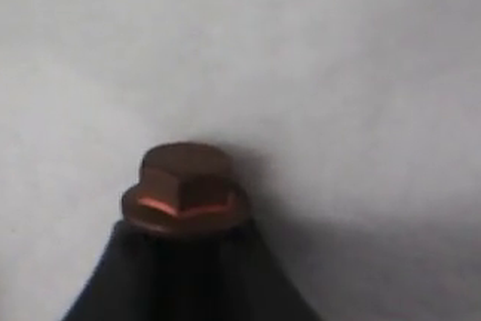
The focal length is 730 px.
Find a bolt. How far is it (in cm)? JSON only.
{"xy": [184, 185], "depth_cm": 10.2}
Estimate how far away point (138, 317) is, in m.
0.093
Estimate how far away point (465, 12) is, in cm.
9.8
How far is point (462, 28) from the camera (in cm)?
9.8
